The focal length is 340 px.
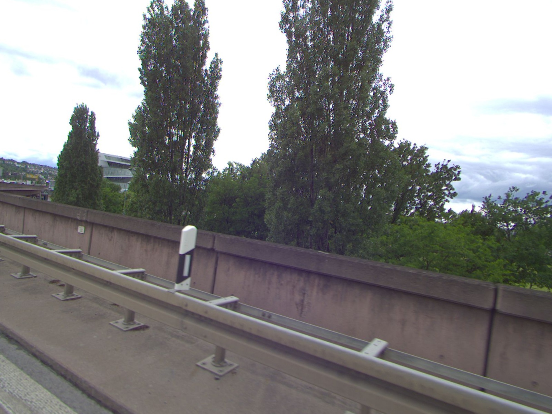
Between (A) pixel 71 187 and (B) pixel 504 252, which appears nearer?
(B) pixel 504 252

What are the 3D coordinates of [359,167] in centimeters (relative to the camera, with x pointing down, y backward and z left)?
(-151, -1370, -330)

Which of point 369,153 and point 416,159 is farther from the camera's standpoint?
point 416,159

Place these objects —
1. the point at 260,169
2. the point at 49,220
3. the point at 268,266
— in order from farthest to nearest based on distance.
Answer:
1. the point at 260,169
2. the point at 49,220
3. the point at 268,266

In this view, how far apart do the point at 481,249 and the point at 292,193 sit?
34.0 feet

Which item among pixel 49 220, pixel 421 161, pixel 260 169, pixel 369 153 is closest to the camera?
pixel 49 220

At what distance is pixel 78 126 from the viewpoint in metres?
52.8

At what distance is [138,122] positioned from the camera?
808 inches

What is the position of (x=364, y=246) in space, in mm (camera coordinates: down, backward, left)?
(1504, -13401, -3461)

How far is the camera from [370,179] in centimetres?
1499

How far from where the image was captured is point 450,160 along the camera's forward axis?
2645cm

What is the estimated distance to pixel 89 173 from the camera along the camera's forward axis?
52341 millimetres

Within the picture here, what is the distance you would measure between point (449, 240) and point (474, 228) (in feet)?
25.4

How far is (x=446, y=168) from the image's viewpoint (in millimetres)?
26858

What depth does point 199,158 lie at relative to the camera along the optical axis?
21830mm

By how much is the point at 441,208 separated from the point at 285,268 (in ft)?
85.0

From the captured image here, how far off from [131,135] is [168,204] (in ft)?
18.8

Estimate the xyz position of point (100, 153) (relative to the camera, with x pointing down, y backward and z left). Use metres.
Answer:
(-8.26, -54.32, 28.39)

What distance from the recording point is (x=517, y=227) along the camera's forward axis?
900 inches

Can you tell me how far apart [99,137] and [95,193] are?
878 centimetres

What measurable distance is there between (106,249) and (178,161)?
19787 mm

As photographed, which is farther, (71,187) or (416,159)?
(71,187)

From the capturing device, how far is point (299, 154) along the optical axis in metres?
13.5
